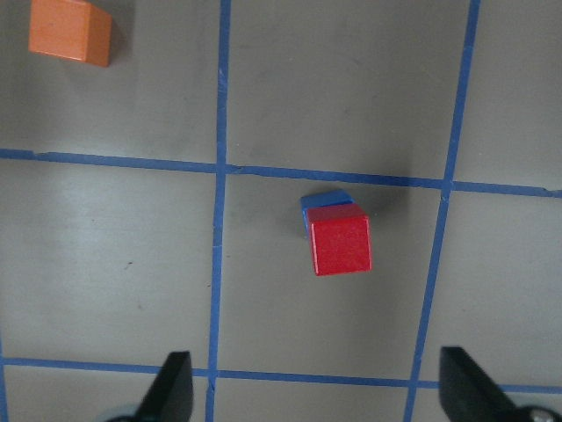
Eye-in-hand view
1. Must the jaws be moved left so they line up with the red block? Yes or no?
no
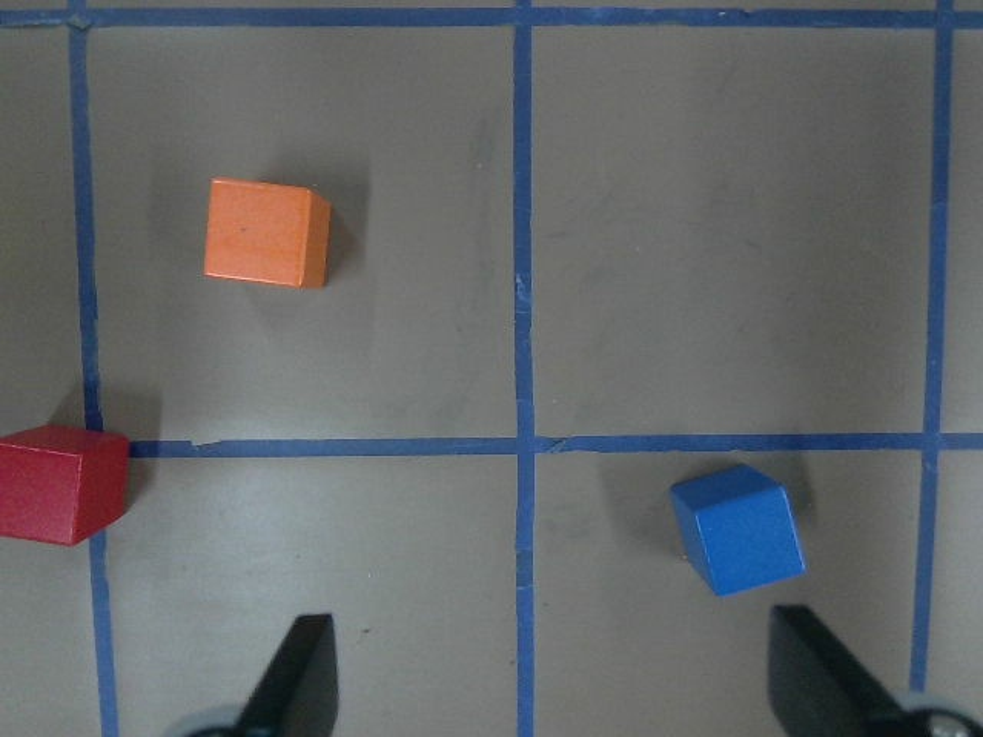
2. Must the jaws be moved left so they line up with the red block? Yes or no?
yes
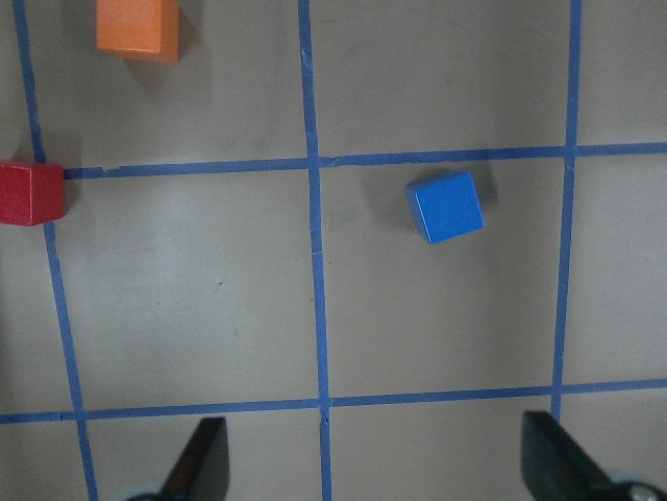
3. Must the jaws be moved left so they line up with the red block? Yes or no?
yes
